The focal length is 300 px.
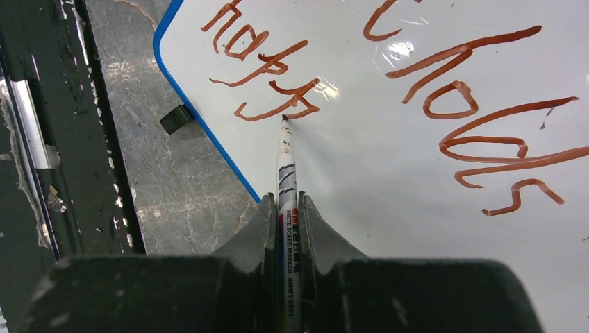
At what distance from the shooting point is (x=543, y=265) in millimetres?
146

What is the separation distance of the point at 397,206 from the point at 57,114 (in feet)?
0.85

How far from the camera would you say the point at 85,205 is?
0.799ft

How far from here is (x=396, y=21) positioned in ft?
0.42

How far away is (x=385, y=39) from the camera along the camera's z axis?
0.13 meters

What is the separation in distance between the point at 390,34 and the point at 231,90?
101 millimetres

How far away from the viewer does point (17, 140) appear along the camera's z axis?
0.23m

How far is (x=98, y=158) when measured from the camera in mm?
240

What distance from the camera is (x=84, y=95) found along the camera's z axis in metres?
0.23

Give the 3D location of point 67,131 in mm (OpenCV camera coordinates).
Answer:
(-179, -29, 236)

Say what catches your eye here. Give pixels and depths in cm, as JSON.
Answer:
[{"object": "whiteboard marker", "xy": [285, 170], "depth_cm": 14.8}]

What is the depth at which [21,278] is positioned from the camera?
0.799 feet

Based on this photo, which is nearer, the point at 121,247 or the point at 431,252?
the point at 431,252

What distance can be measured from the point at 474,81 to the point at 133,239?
0.26 metres

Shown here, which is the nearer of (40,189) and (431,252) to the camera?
(431,252)

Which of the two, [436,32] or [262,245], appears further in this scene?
[436,32]

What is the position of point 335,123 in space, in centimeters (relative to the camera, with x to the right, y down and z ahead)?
(2.3, -2.4, 16.6)

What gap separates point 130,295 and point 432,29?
0.14 meters
